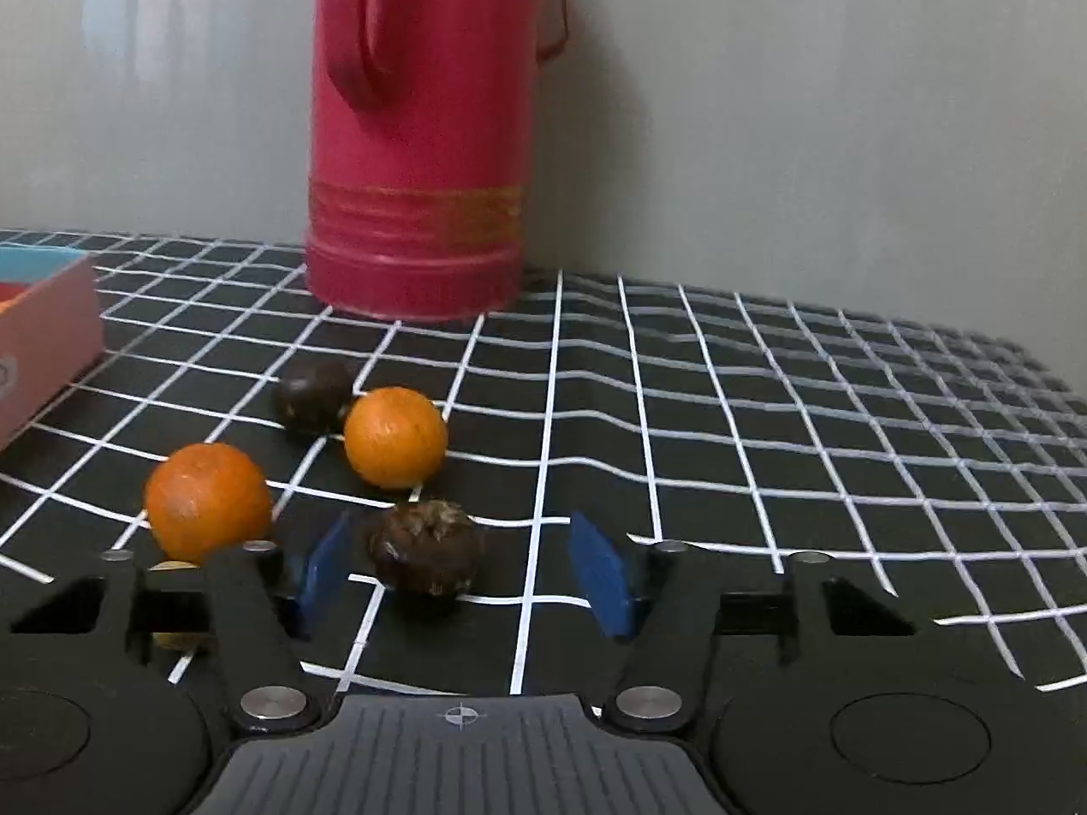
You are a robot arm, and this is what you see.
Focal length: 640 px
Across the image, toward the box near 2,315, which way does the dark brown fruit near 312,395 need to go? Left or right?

left

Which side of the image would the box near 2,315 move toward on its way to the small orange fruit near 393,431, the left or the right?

right

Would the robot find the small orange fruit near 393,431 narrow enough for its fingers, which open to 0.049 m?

yep

